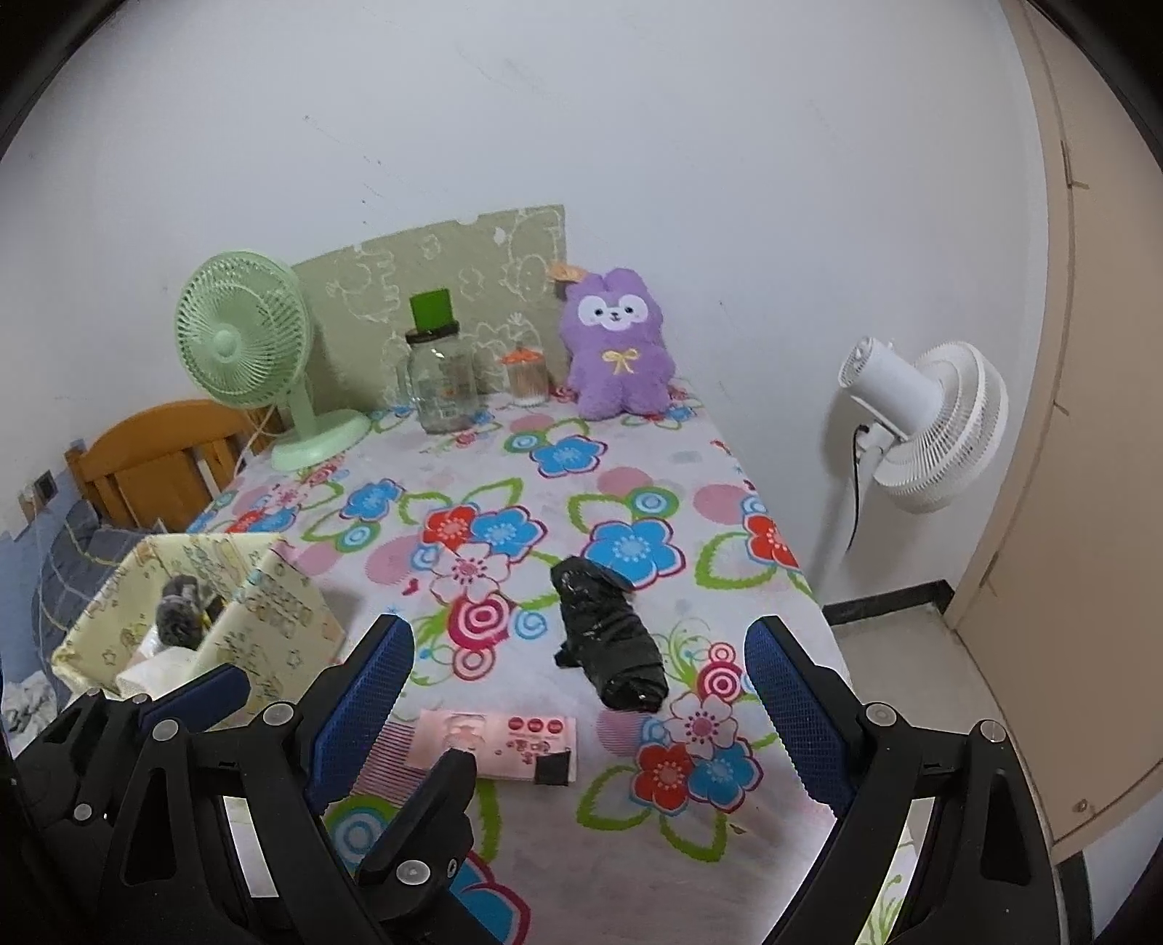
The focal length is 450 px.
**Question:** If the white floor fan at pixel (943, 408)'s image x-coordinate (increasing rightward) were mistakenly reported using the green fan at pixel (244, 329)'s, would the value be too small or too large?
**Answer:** too small

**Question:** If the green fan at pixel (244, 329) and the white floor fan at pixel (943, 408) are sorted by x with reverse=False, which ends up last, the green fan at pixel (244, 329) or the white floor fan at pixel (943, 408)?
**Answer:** the white floor fan

